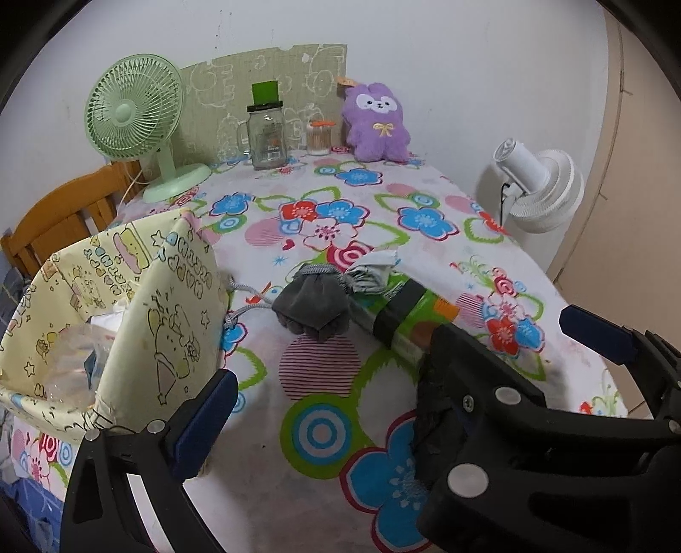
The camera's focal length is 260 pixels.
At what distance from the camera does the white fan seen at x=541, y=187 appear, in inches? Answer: Roughly 20.3 inches from the viewpoint.
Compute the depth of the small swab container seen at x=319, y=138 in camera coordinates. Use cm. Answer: I'd estimate 49.8 centimeters.
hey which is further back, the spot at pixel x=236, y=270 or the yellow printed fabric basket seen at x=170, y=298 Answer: My answer is the spot at pixel x=236, y=270.
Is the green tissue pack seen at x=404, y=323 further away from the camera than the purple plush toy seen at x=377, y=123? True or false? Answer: false
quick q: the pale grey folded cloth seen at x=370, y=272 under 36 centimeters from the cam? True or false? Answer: true
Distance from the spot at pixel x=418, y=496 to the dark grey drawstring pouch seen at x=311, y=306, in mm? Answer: About 143 millimeters, straight-line.
